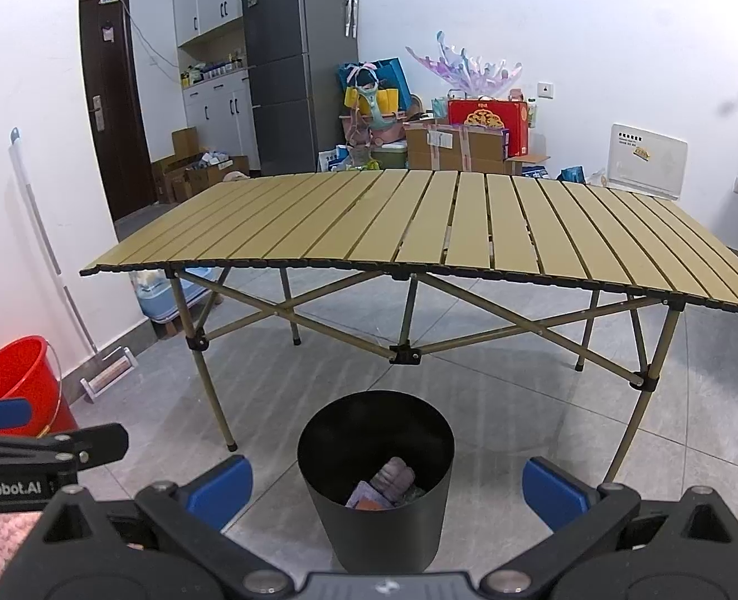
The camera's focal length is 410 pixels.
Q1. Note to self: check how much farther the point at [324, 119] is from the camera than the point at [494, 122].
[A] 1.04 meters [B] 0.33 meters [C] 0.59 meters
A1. C

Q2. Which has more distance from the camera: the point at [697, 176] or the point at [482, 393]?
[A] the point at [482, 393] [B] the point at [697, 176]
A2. B

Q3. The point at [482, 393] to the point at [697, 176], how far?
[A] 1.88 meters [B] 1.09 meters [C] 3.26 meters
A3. A

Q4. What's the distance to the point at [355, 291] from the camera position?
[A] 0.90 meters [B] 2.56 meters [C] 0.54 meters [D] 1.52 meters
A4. D

